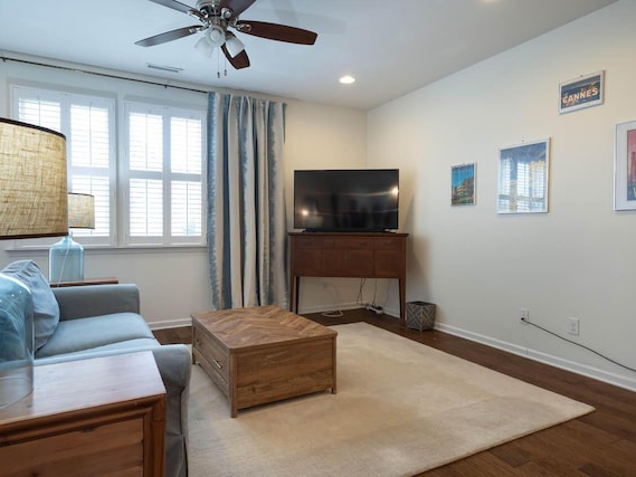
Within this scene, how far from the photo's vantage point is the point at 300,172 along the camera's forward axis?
4557mm

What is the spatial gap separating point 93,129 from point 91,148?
19 cm

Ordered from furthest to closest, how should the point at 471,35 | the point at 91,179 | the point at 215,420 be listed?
1. the point at 91,179
2. the point at 471,35
3. the point at 215,420

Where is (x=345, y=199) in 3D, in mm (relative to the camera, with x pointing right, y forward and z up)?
(321, 4499, 450)

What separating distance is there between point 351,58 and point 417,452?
10.5 feet

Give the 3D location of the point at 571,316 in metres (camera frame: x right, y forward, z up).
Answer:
(1.93, 2.99, -0.60)

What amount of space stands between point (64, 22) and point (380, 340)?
3.70 metres

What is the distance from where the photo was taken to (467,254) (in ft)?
12.7

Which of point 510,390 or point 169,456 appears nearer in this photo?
point 169,456

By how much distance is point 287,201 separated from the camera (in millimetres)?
4837

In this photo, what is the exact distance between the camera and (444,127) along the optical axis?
4.12m

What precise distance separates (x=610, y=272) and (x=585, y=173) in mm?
729

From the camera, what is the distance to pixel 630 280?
2.63 meters

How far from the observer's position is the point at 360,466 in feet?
5.69

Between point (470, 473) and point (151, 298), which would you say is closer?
point (470, 473)

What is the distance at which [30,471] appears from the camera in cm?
92

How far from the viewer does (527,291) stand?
10.8ft

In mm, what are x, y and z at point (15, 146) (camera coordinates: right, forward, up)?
(-714, 915, 216)

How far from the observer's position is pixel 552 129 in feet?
10.2

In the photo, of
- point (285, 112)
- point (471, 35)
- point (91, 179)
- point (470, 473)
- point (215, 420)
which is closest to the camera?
point (470, 473)

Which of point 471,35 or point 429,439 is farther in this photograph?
point 471,35

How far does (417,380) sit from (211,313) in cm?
157

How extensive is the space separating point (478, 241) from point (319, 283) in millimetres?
2044
